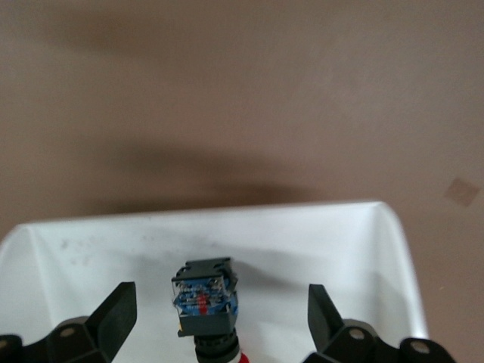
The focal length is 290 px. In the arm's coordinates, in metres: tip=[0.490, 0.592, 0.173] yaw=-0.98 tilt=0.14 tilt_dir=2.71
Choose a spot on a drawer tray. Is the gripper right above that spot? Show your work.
Drawer tray: at (340, 250)
Going straight down, the gripper lands at: (237, 250)
Error right in the picture ~ 0.075 m
Error up in the picture ~ 0.000 m
Picture right, in the arm's axes = (cos(yaw), sin(yaw)) = (cos(-0.98), sin(-0.98)) = (0.557, -0.830)
Picture up, in the arm's axes = (-sin(yaw), cos(yaw)) = (0.830, 0.557)
Move = error right * picture right + error up * picture up = 0.075 * (0.557, -0.830) + 0.000 * (0.830, 0.557) = (0.042, -0.062) m
New position = tip + move = (0.490, 0.592) + (0.042, -0.062) = (0.532, 0.530) m
Distance to move = sqrt(0.042**2 + (-0.062)**2) = 0.075 m
Lined up (within 0.02 m)? 0.075 >= 0.02, so no
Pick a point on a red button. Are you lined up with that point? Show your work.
Red button: at (206, 305)
Going straight down, the gripper lands at: (237, 250)
Error right in the picture ~ -0.017 m
Error up in the picture ~ -0.027 m
Picture right, in the arm's axes = (cos(yaw), sin(yaw)) = (cos(-0.98), sin(-0.98)) = (0.557, -0.830)
Picture up, in the arm's axes = (-sin(yaw), cos(yaw)) = (0.830, 0.557)
Move = error right * picture right + error up * picture up = -0.017 * (0.557, -0.830) + (-0.027) * (0.830, 0.557) = (-0.032, -0.001) m
New position = tip + move = (0.490, 0.592) + (-0.032, -0.001) = (0.458, 0.591) m
Distance to move = sqrt((-0.032)**2 + (-0.001)**2) = 0.032 m
Lined up (within 0.02 m)? 0.032 >= 0.02, so no
